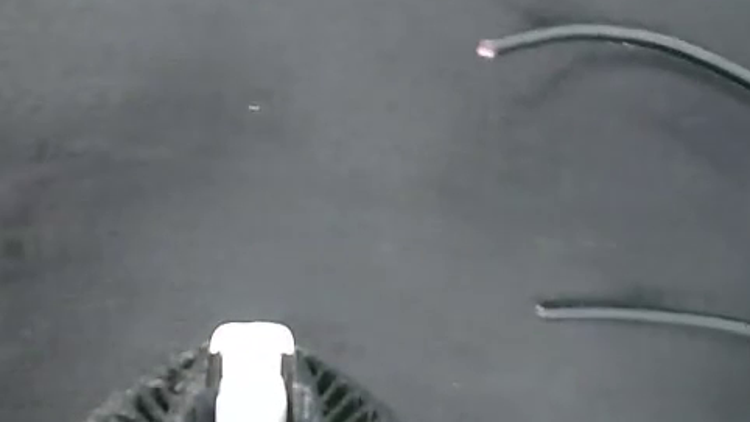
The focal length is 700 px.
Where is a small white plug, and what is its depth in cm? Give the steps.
Location: (254, 411)
Endpoints: (215, 417), (288, 417)
Span in the image = 288 - 215 = 73 px
Physical span ~ 1.2 cm
Depth = focal length * physical span / span in the image = 700 * 1.2 / 73 = 11.5 cm
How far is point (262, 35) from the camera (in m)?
0.20
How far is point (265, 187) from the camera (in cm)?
20.9
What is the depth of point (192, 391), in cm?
11.3
